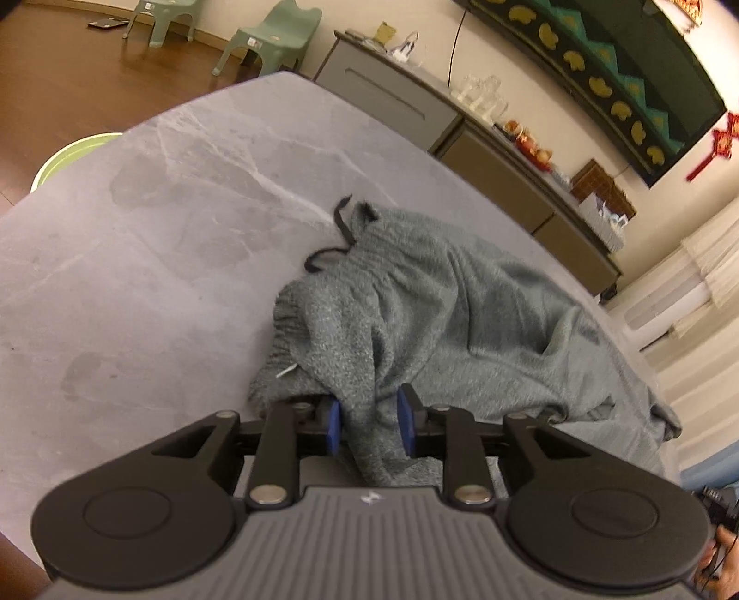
Prompt: Say how far the grey marble table @ <161, 221> is from the long grey sideboard @ <462, 129>. Measure in mm. A rough figure will do.
Response: 1353

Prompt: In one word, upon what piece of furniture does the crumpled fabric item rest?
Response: Table

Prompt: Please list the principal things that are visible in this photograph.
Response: A grey garment with a dark cord, a black gripper, a table, a long cabinet holding small items, green chairs, a dark green wall hanging and red ornaments are visible.

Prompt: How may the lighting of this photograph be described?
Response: Soft, fairly even indoor lighting

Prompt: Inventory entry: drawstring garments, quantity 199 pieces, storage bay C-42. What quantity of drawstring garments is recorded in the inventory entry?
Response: 199 pieces

